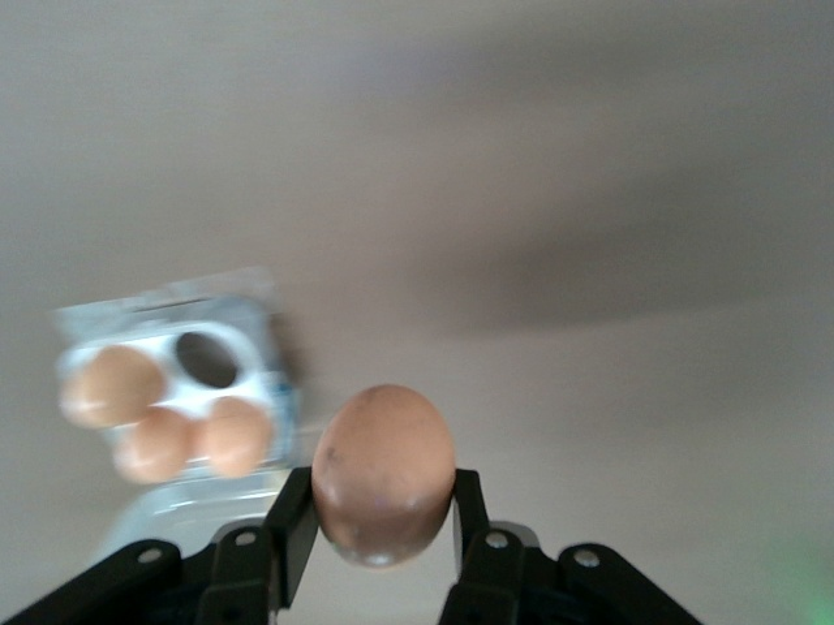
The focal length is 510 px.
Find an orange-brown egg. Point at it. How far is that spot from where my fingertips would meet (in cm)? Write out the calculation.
Where the fingertips would meet: pixel (386, 498), depth: about 16.4 cm
Orange-brown egg: pixel (383, 468), depth: about 13.6 cm
Forward = object depth - fingertip depth = 13.6 - 16.4 = -2.8 cm
Right of the fingertips: about 0.1 cm
Down from the fingertips: about -1.8 cm
Total distance = sqrt(forward^2 + right^2 + down^2) = sqrt((-2.8)^2 + 0.1^2 + (-1.8)^2) = 3.3 cm
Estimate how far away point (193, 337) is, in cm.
27.3
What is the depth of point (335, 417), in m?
0.152
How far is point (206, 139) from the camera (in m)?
0.238
